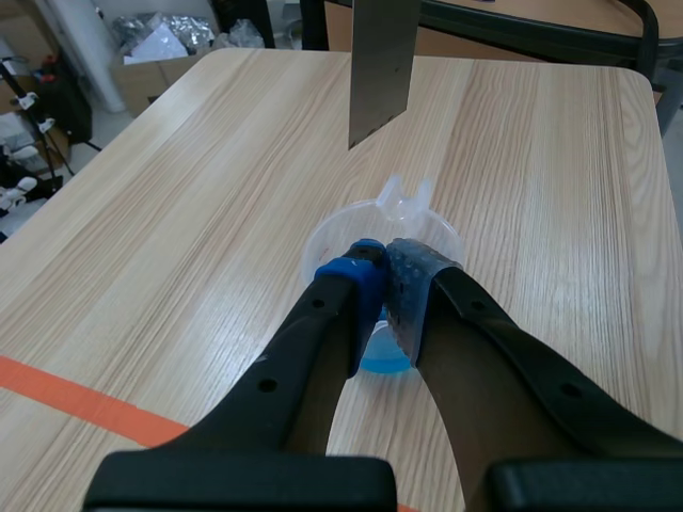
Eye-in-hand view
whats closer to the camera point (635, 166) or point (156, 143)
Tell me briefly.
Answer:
Point (635, 166), I think.
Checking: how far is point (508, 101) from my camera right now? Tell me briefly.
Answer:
Point (508, 101) sits about 48.5 cm away.
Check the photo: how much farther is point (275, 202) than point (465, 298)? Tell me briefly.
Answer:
The gap is 33.0 cm.
